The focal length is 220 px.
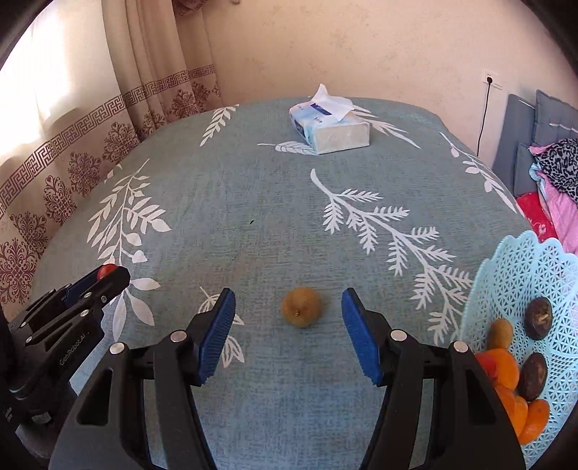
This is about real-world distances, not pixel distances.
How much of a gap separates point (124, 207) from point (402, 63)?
123.0 centimetres

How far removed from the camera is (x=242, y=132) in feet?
1.308

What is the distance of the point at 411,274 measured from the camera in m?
0.169

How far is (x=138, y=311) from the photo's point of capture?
0.175 meters

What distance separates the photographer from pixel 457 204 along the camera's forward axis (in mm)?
211

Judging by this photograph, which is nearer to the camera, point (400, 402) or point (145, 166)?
point (400, 402)

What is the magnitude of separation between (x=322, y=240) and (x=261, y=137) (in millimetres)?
259

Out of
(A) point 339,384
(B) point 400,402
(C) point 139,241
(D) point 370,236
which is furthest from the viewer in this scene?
(C) point 139,241

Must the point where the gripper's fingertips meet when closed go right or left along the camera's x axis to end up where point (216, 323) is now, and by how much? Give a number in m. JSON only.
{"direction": "left", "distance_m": 0.031}

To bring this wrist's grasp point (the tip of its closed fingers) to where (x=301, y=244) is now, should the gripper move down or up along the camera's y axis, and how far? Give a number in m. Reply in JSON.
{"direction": "up", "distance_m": 0.030}

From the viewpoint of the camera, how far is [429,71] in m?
0.707

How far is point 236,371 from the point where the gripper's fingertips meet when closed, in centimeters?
7.1

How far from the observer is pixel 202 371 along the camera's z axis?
63mm

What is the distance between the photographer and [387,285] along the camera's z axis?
0.546 ft

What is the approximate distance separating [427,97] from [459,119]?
256mm

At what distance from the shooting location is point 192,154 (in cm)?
37.2

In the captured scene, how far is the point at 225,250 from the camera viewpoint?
21.4 centimetres

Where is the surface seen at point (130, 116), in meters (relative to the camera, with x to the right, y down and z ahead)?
(-0.463, -0.358, 0.469)

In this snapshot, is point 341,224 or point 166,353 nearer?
point 166,353

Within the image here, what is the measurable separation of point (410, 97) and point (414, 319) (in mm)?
1180

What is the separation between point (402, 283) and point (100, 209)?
1.516ft

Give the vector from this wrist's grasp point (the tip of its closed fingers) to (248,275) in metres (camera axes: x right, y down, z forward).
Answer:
(-0.034, -0.003, 0.064)

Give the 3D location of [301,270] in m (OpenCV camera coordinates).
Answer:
(0.013, 0.028, 0.188)

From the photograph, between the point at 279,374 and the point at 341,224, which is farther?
the point at 341,224

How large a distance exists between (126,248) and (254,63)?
1.057m

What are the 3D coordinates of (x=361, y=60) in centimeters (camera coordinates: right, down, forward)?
(35.7, -84.0, 76.5)

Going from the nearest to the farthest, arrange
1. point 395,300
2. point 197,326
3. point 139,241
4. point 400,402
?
point 400,402 → point 197,326 → point 395,300 → point 139,241
